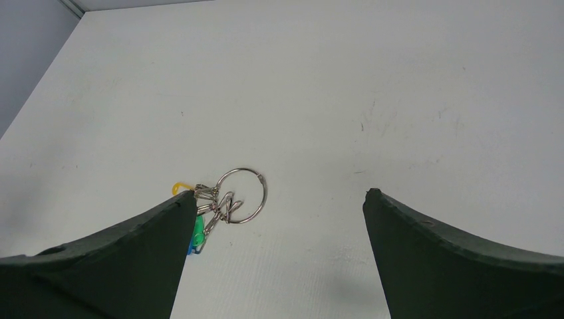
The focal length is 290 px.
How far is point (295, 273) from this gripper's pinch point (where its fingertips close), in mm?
237

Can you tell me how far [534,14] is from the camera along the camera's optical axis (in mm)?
399

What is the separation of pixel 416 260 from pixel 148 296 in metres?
0.09

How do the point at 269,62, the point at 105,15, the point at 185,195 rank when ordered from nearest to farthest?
the point at 185,195, the point at 269,62, the point at 105,15

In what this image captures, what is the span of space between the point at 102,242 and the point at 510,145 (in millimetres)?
417

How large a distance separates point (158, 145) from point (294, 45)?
0.30m

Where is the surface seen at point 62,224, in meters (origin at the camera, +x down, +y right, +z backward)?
(0.111, -0.389, -0.502)

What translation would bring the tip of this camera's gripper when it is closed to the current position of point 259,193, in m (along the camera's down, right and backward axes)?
(0.027, -0.032, -0.264)

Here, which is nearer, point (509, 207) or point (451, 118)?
point (509, 207)

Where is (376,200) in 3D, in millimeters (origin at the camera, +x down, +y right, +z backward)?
(17, 42, -129)

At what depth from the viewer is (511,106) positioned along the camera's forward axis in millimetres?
358

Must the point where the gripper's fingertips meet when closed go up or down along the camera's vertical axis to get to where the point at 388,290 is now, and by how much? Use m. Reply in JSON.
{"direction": "down", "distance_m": 0.034}

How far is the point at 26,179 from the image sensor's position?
1.910 feet

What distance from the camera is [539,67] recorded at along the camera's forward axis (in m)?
0.37

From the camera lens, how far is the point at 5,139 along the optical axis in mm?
664

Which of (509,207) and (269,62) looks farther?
(269,62)

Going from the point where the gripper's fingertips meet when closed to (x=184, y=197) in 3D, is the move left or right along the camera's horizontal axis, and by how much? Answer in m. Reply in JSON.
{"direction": "left", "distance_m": 0.043}

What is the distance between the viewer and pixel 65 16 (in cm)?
81.1

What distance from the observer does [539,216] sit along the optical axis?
30.3 centimetres

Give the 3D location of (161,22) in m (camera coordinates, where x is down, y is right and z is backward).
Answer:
(-0.327, -0.283, -0.666)

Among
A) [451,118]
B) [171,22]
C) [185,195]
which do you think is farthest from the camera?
[171,22]

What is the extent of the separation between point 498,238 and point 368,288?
150 millimetres

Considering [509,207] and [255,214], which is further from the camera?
[255,214]

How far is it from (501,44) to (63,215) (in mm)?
754

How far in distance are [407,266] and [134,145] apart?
0.54m

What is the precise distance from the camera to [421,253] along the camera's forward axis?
0.09 m

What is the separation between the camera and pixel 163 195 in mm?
462
